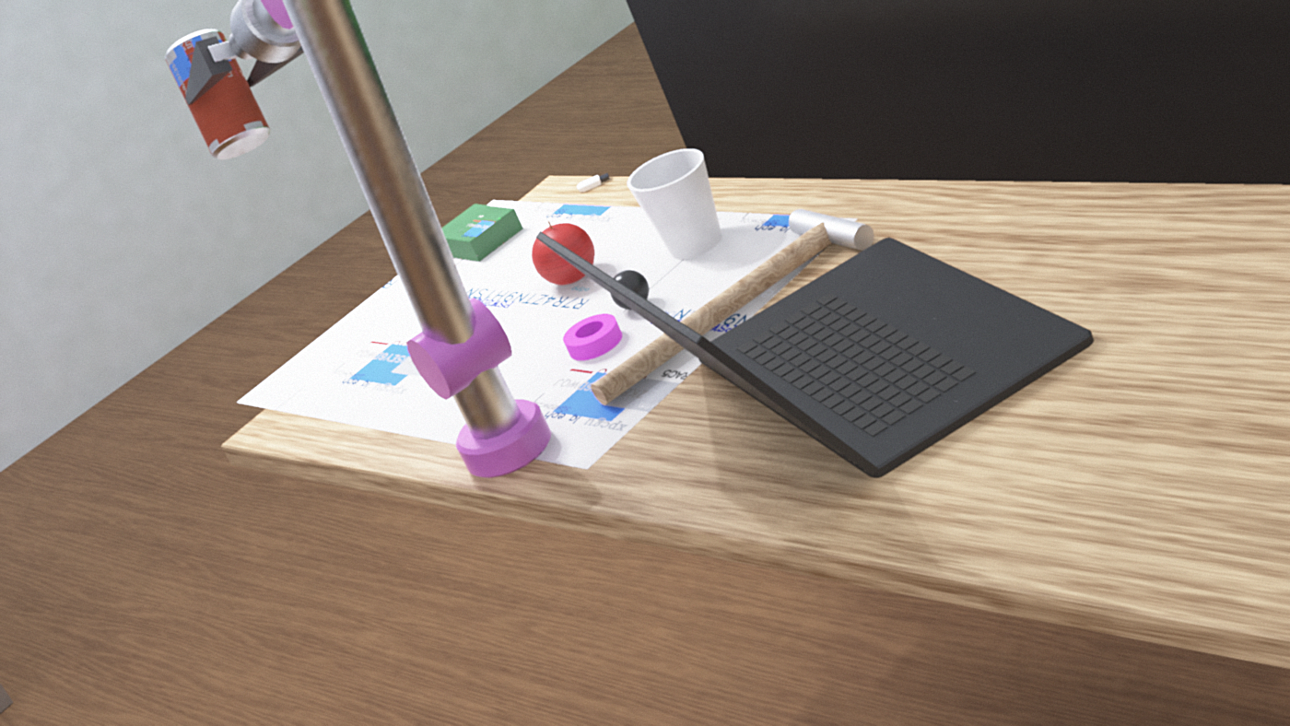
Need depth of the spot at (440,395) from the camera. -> approximately 6.4 ft
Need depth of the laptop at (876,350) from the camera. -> approximately 6.1 ft
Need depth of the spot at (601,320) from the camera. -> approximately 7.0 ft
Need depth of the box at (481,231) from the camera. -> approximately 8.0 ft
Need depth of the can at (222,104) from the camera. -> approximately 6.8 ft
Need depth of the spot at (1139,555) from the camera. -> approximately 4.9 ft
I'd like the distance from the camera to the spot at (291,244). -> approximately 16.8 ft
